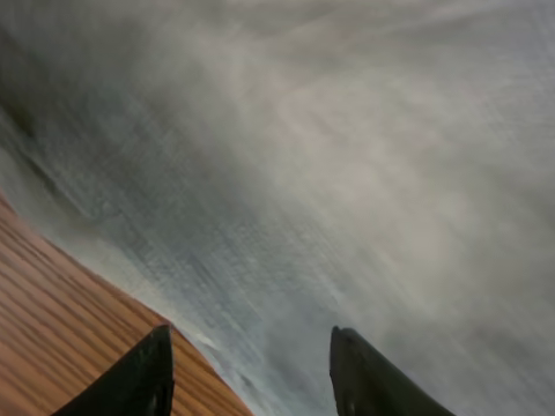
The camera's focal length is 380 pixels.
<question>How far off is the surface at (245,296) from the surface at (349,252) (centimeters)?</question>
<answer>The direct distance between the surface at (349,252) and the surface at (245,296) works out to 4.8cm.</answer>
<question>How far off is the surface at (68,207) from the surface at (79,185) (centimeters)?</question>
<answer>The direct distance between the surface at (79,185) and the surface at (68,207) works out to 1.1cm.</answer>
<question>How far off is the surface at (192,126) from the surface at (194,173) (centimeters)?</question>
<answer>The direct distance between the surface at (194,173) and the surface at (192,126) works out to 1.9cm.</answer>
<question>How far is the surface at (194,173) from me, looking through this camera (centimeters)?</question>
<answer>The z-distance from the camera to the surface at (194,173) is 15.3cm.</answer>
<question>Say the depth of the surface at (245,296). (Unit: centimeters)</question>
<answer>Relative to the camera, the surface at (245,296) sits at a depth of 16.2cm.</answer>
<question>camera to the surface at (79,185) distance pls
(Unit: centimeters)</question>
<answer>Measured from the camera, the surface at (79,185) is 14.7cm away.</answer>
<question>Give me the depth of the surface at (205,239). (Unit: centimeters)</question>
<answer>The surface at (205,239) is at a depth of 15.6cm.</answer>
